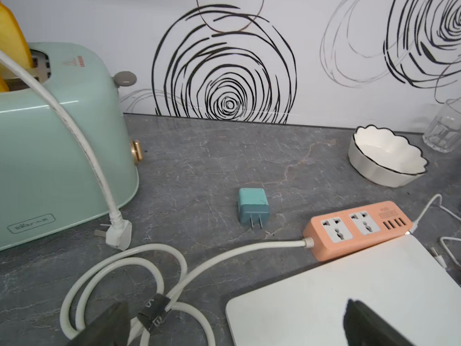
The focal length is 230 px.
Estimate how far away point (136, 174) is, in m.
0.33
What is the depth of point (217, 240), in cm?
31.1
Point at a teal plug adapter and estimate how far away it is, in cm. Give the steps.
Pixel: (253, 201)
Endpoints: (254, 188), (254, 222)
Size in the image = 222 - 188 = 34 px
True size ≈ 4.8 cm
Distance = focal length × true size / size in the image = 230 × 4.8 / 34 = 32.5 cm
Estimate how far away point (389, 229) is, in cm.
32.7
